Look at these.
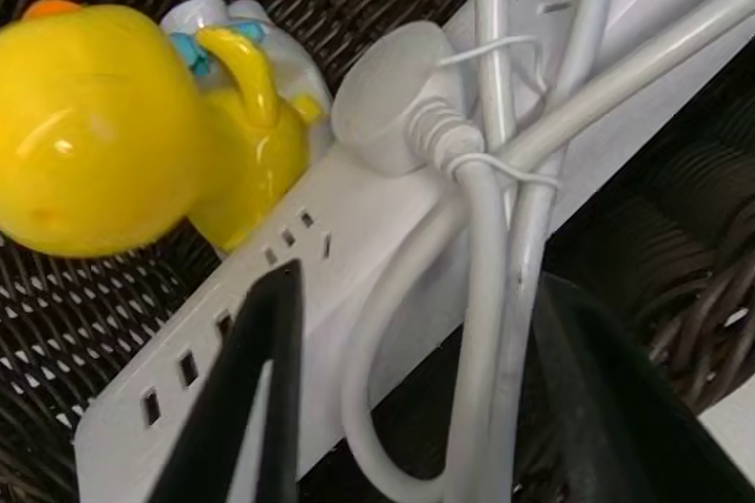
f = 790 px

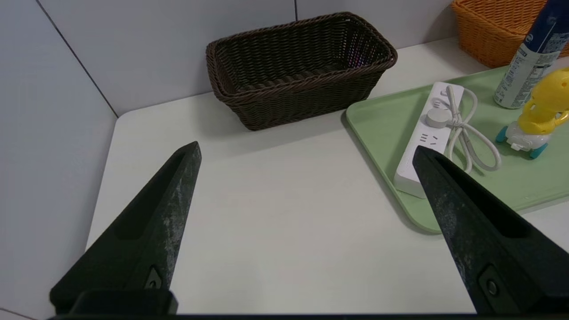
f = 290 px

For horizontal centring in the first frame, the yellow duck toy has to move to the right.
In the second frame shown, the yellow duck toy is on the right.
